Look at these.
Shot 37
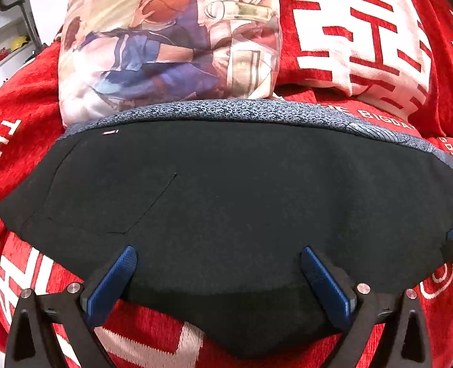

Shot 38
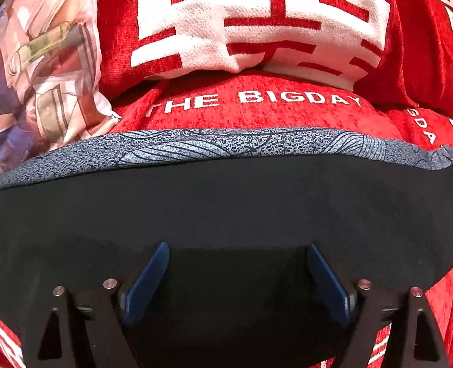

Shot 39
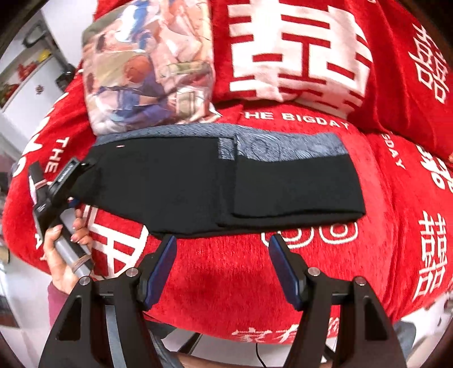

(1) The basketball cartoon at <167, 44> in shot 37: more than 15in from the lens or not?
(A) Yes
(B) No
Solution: B
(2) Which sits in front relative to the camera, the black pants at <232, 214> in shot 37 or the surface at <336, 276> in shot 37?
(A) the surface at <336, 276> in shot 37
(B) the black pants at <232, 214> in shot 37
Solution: A
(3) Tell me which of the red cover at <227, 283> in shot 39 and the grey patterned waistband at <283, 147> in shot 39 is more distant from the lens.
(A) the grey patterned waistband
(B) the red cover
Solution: A
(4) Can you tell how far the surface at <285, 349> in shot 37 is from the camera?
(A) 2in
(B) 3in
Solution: B
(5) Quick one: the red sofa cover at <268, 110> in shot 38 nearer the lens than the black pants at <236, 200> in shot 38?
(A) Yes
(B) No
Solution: B
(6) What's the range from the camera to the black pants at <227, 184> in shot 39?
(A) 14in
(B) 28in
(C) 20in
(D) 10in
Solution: D
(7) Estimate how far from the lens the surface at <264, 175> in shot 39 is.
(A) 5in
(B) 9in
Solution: B
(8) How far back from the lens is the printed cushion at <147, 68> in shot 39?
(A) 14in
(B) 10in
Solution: B
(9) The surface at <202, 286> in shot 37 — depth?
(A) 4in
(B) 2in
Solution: A
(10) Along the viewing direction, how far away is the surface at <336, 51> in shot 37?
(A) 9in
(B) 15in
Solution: A
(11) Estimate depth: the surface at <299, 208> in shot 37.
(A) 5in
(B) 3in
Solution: A
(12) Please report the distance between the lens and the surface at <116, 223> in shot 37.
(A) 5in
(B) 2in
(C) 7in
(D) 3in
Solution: A
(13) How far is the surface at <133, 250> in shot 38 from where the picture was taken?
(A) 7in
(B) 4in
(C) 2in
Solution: B
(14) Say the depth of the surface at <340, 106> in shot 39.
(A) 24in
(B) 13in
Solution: B
